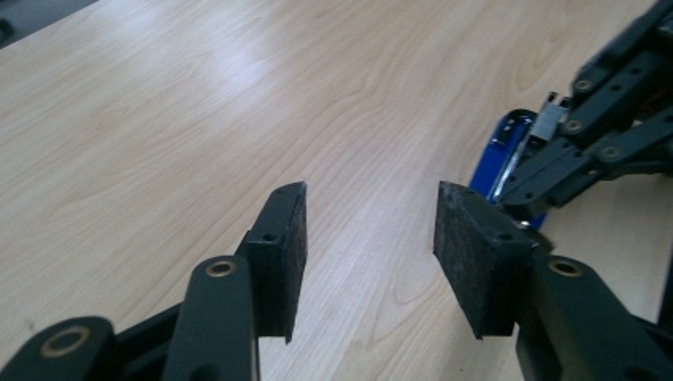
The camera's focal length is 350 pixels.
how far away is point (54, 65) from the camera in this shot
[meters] 0.338 m
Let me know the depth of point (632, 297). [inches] 8.2 in
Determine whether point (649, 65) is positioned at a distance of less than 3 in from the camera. No
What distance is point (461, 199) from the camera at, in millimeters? 89 mm
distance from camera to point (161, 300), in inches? 8.3 in
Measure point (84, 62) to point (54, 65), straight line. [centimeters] 2.8 cm
